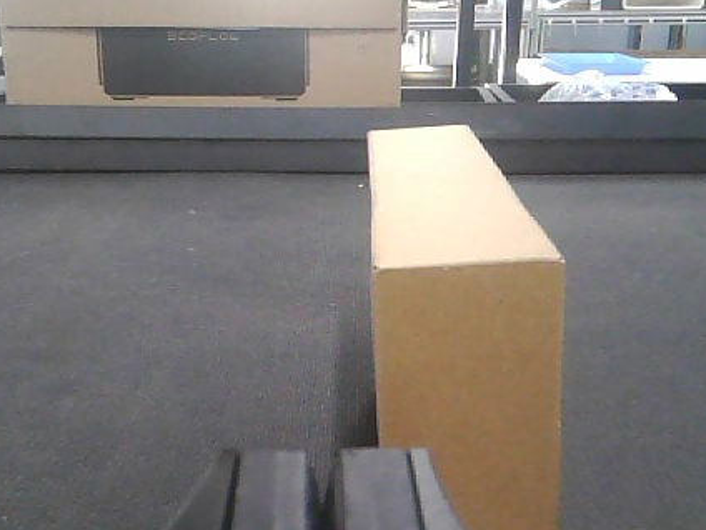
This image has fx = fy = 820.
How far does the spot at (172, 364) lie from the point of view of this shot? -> Approx. 50.8 centimeters.
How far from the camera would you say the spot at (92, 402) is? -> Approx. 46.1 centimeters.
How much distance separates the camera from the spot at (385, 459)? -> Approx. 10.8 centimeters.
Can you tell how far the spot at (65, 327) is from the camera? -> Approx. 55.9 centimeters.
